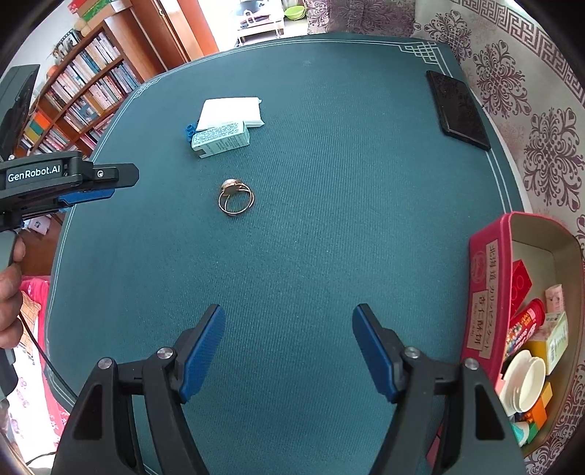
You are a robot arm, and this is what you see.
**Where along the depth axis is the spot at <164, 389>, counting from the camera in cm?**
5.5 cm

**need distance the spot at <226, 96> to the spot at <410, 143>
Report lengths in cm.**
26.7 cm

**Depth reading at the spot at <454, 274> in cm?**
15.9 cm

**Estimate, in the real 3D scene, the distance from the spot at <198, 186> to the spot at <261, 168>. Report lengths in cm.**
7.4 cm

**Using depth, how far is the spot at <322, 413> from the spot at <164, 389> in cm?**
14.6 cm

